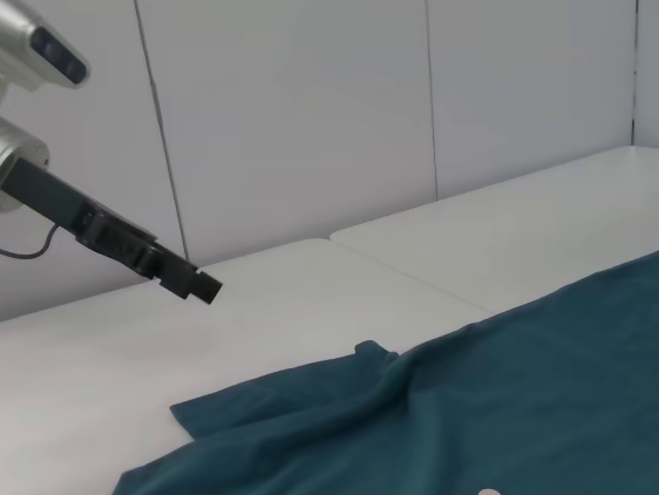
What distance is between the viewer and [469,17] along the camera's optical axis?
100.8cm

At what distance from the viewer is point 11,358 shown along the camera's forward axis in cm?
70.3

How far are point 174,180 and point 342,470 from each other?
0.52m

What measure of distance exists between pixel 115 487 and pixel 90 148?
17.94 inches

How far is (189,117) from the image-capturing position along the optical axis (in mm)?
864

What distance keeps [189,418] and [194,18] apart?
19.46 inches

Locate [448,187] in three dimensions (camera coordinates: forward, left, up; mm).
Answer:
(1064, -178, 90)

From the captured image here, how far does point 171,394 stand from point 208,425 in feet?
0.23

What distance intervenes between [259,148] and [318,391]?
43.4 centimetres

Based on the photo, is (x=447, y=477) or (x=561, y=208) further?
(x=561, y=208)

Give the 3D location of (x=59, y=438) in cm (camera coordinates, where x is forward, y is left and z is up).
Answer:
(55.2, 20.9, -14.8)

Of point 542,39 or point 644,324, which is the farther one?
point 542,39

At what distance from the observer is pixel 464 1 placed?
3.274 feet

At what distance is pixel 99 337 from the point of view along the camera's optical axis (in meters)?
0.73

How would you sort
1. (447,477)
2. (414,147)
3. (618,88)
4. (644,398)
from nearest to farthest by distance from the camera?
(447,477), (644,398), (414,147), (618,88)

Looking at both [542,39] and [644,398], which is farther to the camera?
[542,39]

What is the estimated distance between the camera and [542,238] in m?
0.84

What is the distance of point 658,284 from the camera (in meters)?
0.67

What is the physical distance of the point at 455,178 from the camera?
1066 millimetres

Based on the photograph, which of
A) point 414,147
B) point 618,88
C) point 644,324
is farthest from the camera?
point 618,88

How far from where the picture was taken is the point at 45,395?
619 millimetres

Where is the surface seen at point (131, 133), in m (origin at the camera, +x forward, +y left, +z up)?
(0.839, 0.232, 0.134)

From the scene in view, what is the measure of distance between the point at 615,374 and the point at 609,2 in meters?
0.77
